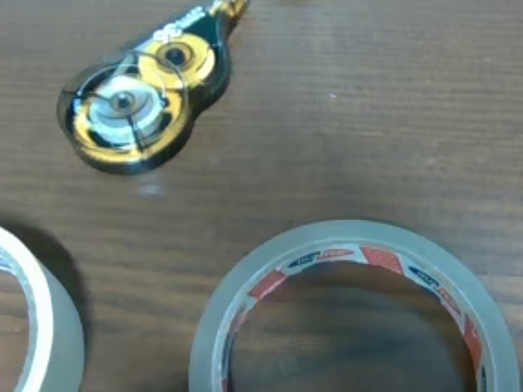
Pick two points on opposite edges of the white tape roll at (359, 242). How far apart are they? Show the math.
Real size ≈ 9.2 cm
Opposite edges: (191, 383), (518, 383)
Apparent size = 518 − 191 = 327 px
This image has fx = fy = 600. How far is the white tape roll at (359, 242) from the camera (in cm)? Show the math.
Distance from the camera = focal length × real size ÷ apparent size = 600 × 9.2 ÷ 327 = 16.9 cm
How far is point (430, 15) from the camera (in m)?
0.250
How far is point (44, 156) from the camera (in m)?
0.222
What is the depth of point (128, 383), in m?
0.182
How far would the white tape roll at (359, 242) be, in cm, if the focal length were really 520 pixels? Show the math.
Distance from the camera = focal length × real size ÷ apparent size = 520 × 9.2 ÷ 327 = 14.6 cm
